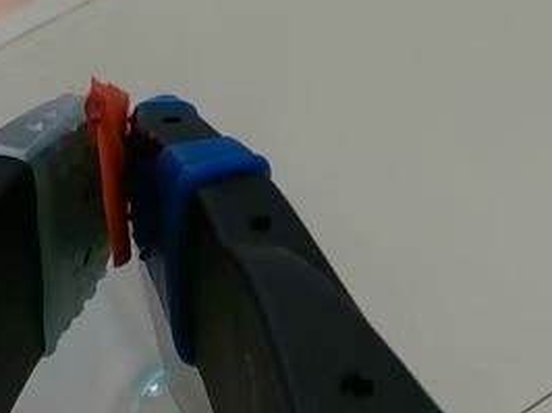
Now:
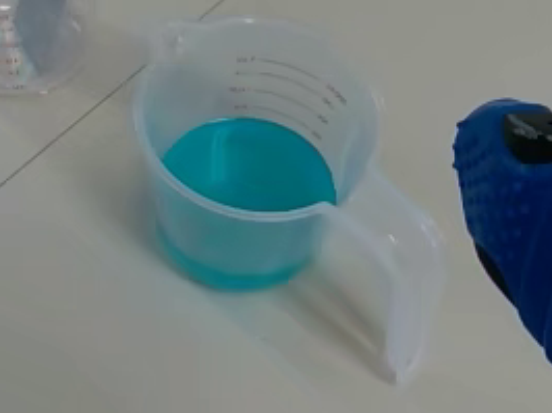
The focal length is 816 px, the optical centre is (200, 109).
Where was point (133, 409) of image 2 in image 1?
out of view
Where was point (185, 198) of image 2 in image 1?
out of view
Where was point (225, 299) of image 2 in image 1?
out of view
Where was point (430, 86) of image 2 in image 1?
out of view
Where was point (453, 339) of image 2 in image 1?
out of view
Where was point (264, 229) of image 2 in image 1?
out of view
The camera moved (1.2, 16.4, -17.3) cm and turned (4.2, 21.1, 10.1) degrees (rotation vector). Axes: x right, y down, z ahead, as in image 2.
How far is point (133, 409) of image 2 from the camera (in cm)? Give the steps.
Match in image 1: out of view, so can't triangulate
Depth by eye ~ 31.9 cm
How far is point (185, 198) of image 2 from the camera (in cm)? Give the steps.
Match in image 1: out of view, so can't triangulate
Depth by eye ~ 28.9 cm
